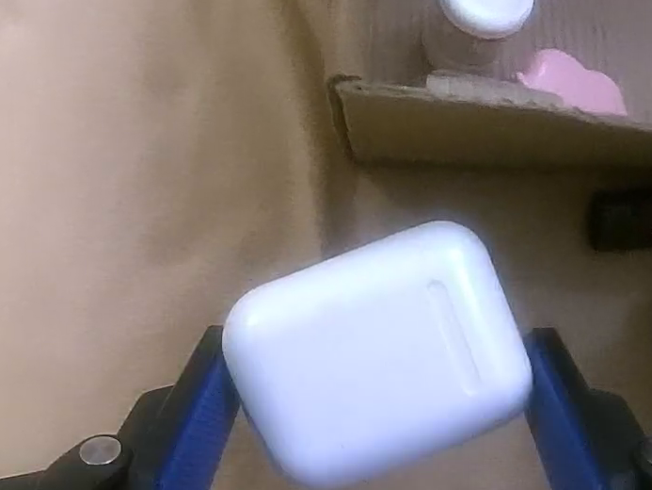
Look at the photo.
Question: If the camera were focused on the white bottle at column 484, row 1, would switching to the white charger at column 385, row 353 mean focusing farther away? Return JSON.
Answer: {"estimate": "no"}

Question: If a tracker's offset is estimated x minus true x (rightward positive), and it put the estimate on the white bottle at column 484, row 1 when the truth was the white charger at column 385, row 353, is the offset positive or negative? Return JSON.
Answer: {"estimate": "positive"}

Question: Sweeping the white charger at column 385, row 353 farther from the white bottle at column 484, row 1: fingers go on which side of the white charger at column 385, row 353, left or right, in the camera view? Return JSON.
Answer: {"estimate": "right"}

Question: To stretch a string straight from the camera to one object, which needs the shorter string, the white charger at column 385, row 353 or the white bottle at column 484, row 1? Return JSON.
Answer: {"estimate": "the white charger"}

